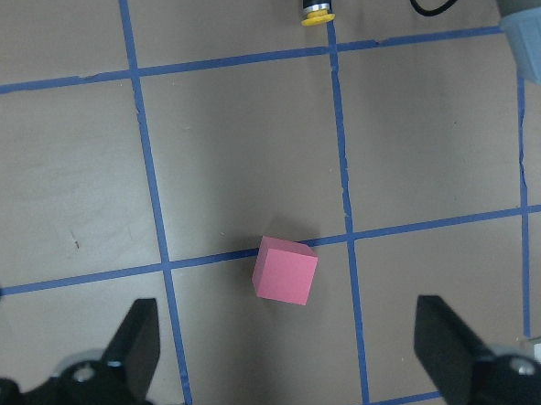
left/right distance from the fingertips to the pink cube Close to 1.7 centimeters right.
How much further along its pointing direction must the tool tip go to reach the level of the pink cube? Looks like 31.2 centimeters.
